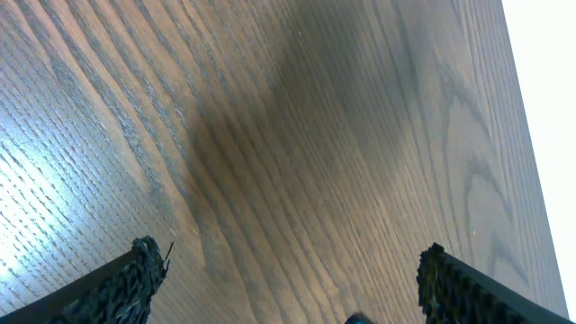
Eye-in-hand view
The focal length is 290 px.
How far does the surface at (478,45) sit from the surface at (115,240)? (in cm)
~33.6 cm.
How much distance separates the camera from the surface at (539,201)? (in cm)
~35.5 cm.
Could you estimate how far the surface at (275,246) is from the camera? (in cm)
~20.9 cm.
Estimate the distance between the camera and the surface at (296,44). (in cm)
~19.7 cm.
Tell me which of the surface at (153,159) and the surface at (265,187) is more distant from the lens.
The surface at (265,187).
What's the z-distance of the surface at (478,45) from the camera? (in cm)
~27.4 cm.
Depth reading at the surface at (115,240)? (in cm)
~16.4 cm.
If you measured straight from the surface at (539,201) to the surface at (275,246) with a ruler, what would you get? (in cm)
~34.9 cm.
